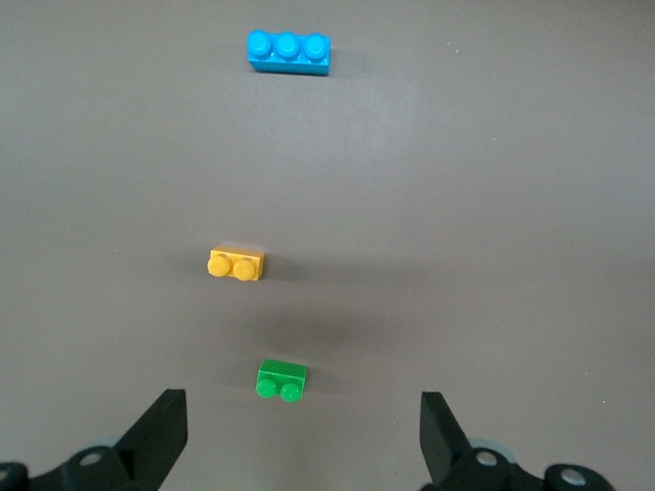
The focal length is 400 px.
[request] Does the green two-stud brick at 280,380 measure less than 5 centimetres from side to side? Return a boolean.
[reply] False
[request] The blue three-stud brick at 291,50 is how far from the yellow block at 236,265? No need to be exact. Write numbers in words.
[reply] Twenty-six centimetres
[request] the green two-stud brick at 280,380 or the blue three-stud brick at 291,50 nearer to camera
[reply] The blue three-stud brick
